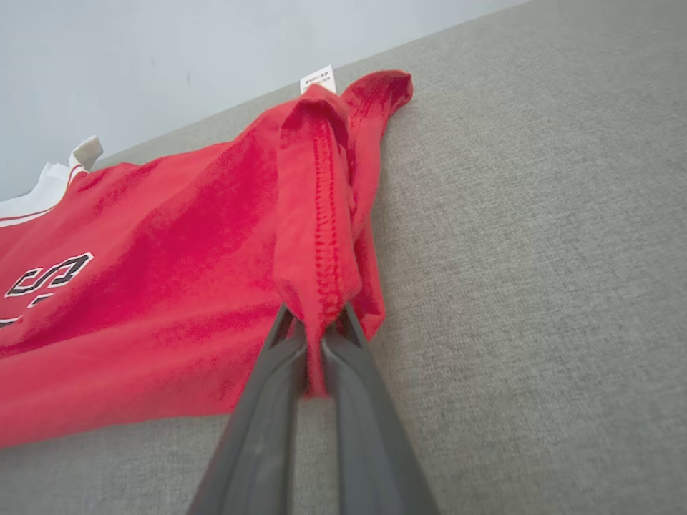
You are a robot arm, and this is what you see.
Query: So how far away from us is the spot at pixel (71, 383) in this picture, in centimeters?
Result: 14.0 cm
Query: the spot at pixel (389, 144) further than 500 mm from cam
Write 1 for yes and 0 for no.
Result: 0
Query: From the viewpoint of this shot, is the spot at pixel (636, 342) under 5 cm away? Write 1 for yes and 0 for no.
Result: 0
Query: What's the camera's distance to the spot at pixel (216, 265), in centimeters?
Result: 16.9 cm
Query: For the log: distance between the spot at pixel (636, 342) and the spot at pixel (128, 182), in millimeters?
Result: 298 mm
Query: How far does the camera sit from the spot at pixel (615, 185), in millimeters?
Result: 156 mm
